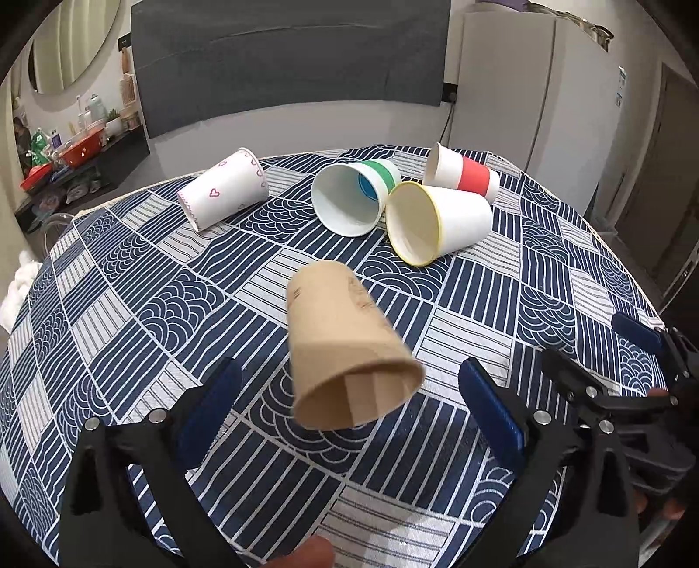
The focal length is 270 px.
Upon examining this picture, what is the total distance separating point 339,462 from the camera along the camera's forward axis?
0.13 metres

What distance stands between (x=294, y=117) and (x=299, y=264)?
2.775 feet

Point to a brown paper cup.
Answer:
(345, 345)

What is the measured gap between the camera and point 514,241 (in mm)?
279

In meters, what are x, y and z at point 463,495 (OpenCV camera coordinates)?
(0.069, 0.125, 0.113)

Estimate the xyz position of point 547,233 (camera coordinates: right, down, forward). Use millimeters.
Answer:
(272, -71, 289)

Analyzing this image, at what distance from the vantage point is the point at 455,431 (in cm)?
14.3

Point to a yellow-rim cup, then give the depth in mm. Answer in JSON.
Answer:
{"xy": [437, 221], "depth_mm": 192}

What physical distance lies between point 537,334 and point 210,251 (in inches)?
12.54

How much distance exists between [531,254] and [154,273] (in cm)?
41.9

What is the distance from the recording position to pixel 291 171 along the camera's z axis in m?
0.37

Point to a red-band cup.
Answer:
(463, 177)

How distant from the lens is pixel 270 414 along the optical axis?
0.15 metres

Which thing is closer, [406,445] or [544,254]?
[406,445]

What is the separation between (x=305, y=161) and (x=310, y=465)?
40.8cm

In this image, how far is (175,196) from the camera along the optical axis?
1.105 ft

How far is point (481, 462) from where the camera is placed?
0.13 m

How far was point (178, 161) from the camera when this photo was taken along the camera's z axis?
81.5 cm

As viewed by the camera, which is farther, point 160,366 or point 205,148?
point 205,148

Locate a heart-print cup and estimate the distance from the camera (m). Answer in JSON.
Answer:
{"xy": [223, 195], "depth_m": 0.247}

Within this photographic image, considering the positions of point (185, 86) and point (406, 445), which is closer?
point (406, 445)

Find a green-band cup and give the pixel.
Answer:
[354, 197]
